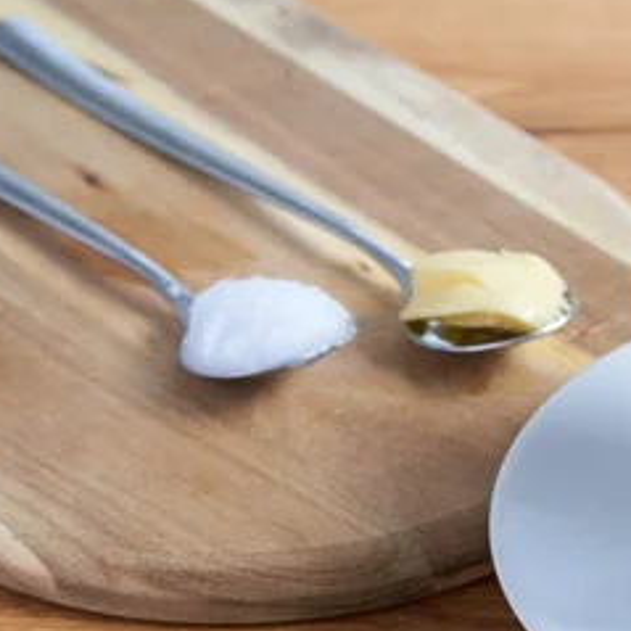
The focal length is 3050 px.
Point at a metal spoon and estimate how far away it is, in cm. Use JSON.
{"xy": [220, 165], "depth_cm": 66.3}
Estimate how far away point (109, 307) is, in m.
0.63
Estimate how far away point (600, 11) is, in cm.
74.8
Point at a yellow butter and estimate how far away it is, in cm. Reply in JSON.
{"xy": [487, 291], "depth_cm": 60.5}
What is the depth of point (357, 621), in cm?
55.7
